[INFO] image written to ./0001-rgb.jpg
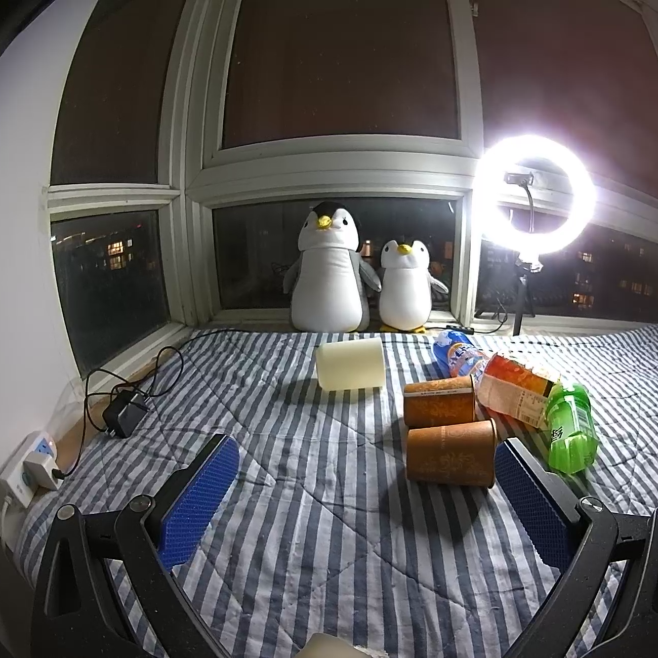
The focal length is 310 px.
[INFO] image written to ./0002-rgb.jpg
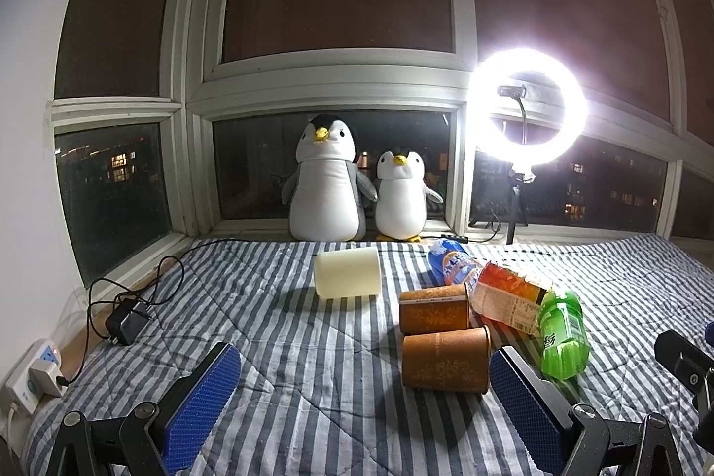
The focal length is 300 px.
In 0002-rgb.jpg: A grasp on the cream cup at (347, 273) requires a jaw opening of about 102 millimeters.
